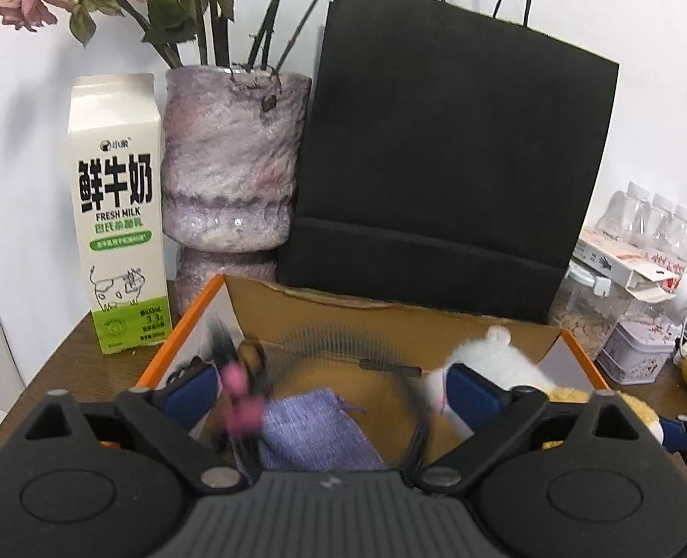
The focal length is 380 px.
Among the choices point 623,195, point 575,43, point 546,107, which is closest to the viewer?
point 546,107

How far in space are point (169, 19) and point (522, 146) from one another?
0.296 m

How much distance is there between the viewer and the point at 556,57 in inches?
9.11

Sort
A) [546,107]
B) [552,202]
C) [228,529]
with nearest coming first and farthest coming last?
[228,529] → [546,107] → [552,202]

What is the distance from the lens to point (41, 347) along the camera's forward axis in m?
0.507

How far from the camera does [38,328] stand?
1.599ft

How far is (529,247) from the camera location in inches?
12.00

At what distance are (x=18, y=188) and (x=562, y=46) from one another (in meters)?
0.666

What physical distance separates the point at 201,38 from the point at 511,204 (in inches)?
11.00

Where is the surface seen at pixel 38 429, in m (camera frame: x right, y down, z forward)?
(-0.072, 0.036, 0.062)

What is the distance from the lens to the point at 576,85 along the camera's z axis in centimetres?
23.6

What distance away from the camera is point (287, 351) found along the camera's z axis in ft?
1.104

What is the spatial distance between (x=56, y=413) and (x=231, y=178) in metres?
0.224

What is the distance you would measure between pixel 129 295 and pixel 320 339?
0.171m

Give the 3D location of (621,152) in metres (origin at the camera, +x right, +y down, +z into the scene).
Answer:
(0.363, -0.163, 0.372)

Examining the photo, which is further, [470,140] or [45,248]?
[45,248]

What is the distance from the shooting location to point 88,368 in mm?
266

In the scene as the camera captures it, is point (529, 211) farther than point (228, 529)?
Yes

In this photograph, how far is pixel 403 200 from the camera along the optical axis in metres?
0.295

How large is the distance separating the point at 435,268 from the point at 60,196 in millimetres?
471

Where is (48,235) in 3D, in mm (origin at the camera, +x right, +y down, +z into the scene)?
(-420, -61, 413)

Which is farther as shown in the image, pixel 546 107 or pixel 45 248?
pixel 45 248

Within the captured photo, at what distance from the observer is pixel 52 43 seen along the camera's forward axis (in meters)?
0.295
